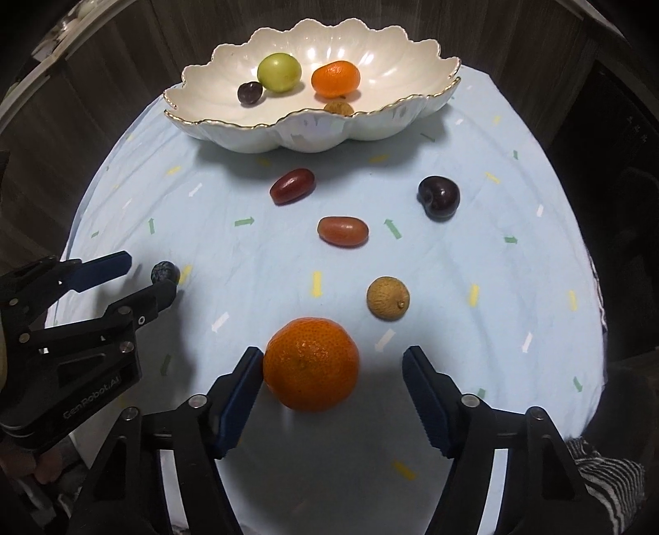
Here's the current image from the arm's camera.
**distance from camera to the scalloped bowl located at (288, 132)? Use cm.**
The scalloped bowl located at (288, 132) has a depth from the camera of 12.9 centimeters.

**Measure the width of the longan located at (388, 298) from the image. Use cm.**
A grasp on the longan located at (388, 298) requires a jaw opening of about 2.3 centimeters.

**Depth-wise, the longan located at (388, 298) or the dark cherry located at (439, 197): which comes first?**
Between the longan located at (388, 298) and the dark cherry located at (439, 197), the one closer to the camera is the longan.

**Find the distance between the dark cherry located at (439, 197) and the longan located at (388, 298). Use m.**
The distance separating the dark cherry located at (439, 197) and the longan located at (388, 298) is roughly 0.077 meters.

